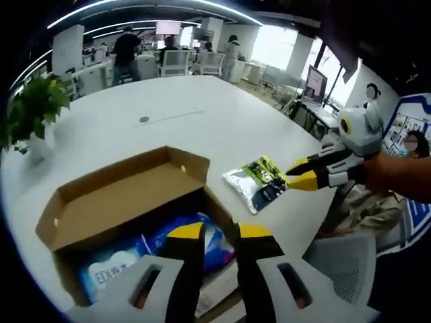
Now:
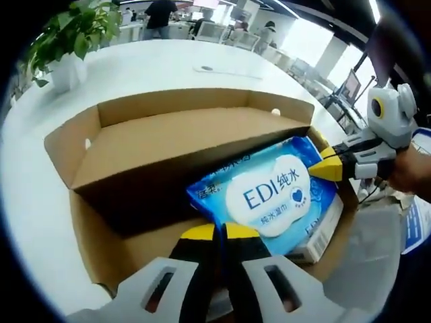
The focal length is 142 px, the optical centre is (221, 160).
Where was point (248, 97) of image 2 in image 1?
[166, 154]
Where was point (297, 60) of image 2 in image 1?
[268, 68]
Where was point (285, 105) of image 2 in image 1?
[190, 161]
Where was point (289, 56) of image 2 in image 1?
[259, 66]
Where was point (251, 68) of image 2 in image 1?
[197, 101]
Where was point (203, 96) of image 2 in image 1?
[122, 169]
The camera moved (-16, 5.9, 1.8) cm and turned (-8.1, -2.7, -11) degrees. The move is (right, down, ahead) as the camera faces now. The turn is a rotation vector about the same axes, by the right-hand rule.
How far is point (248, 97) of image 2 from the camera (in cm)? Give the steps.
In image 1: (166, 154)
Lens distortion: too large to triangulate
Depth by eye ≈ 28.6 cm
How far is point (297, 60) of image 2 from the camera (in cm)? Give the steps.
In image 1: (268, 68)
Lens distortion: too large to triangulate
Depth by eye ≈ 313.9 cm
